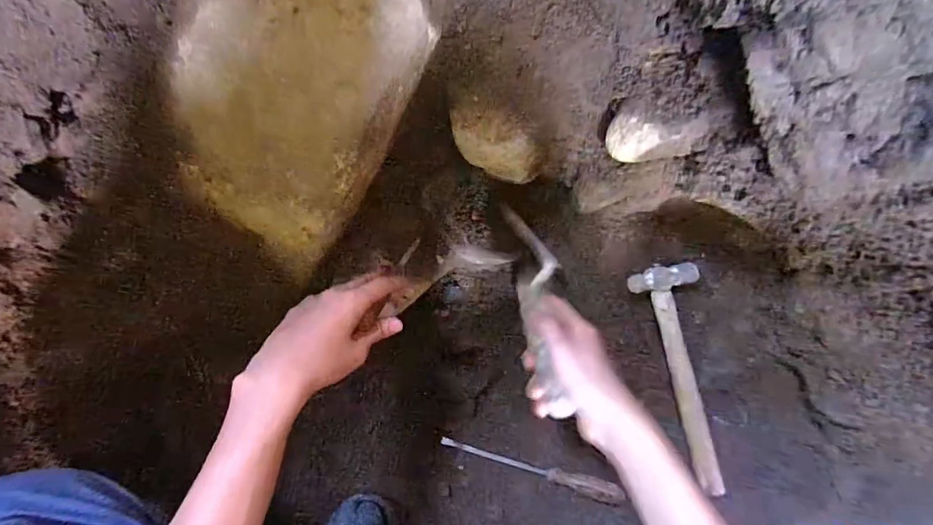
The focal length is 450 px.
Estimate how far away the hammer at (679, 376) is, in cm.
50.9
